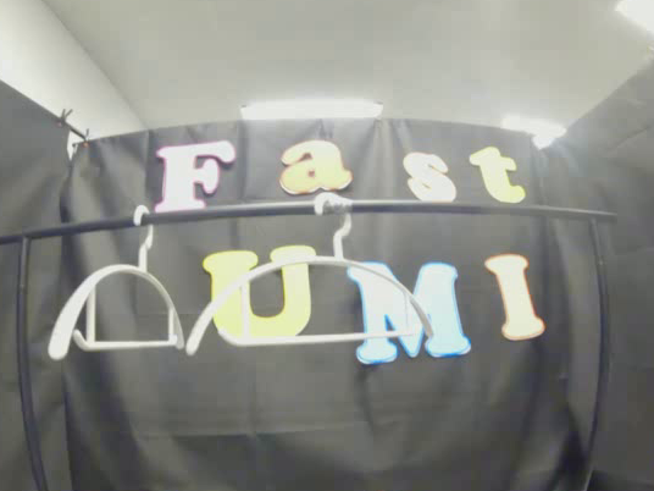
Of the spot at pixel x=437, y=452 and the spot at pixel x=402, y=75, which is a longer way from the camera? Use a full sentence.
Comparing the spot at pixel x=402, y=75 and the spot at pixel x=437, y=452, the more distant object is the spot at pixel x=402, y=75.
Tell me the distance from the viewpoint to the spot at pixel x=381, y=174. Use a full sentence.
From the lens, the spot at pixel x=381, y=174 is about 50.9 inches away.
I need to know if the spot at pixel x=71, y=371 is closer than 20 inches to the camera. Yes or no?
no
